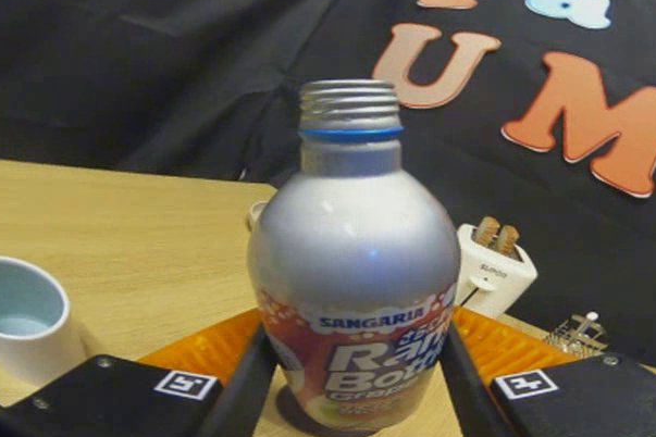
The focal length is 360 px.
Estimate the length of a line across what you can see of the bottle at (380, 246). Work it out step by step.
Physical size ≈ 6.0 cm
Edge pixels: (251, 281), (453, 227)
Size in pixels = √((453 − 251)² + (281 − 227)²) = 209 px
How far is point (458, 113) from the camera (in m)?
0.781
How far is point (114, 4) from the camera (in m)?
0.507
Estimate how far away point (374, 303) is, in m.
0.084
